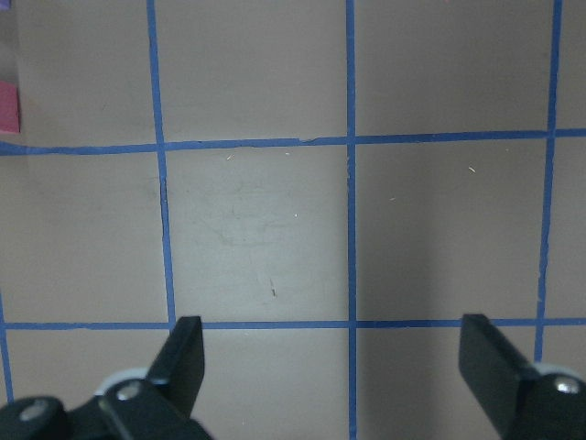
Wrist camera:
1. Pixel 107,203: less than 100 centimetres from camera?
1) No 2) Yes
2
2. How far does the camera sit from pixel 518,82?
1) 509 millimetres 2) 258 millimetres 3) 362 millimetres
1
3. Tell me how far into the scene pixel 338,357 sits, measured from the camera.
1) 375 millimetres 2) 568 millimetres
2
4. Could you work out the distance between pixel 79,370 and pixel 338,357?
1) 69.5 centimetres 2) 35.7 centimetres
2
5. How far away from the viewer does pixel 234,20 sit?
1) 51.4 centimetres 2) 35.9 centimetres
1
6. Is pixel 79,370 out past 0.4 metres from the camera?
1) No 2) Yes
2
